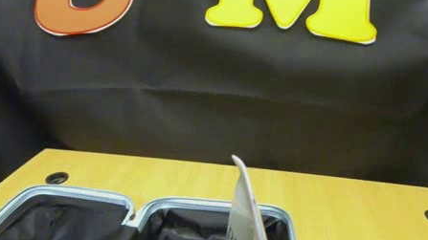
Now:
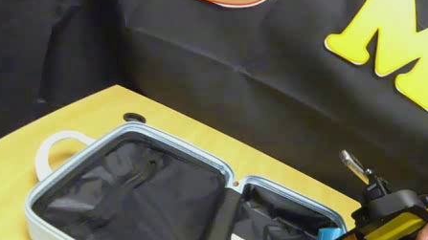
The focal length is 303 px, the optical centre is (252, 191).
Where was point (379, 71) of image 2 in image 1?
[282, 23]
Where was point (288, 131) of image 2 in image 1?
[219, 129]
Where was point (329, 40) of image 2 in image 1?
[211, 15]
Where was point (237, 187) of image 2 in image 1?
[134, 221]
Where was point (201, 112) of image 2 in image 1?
[126, 143]
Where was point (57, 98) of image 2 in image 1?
[7, 176]
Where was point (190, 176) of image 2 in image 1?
[92, 223]
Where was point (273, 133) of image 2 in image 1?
[204, 137]
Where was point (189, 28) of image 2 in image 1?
[74, 67]
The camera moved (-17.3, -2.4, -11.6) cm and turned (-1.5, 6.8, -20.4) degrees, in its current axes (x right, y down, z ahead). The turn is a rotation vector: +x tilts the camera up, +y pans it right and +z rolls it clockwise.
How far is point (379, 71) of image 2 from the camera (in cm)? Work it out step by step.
Match in image 1: (282, 23)
Lens distortion: too large to triangulate
Depth ~ 61.5 cm
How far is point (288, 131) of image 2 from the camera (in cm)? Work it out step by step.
Match in image 1: (219, 129)
Lens distortion: too large to triangulate
Depth ~ 73.4 cm
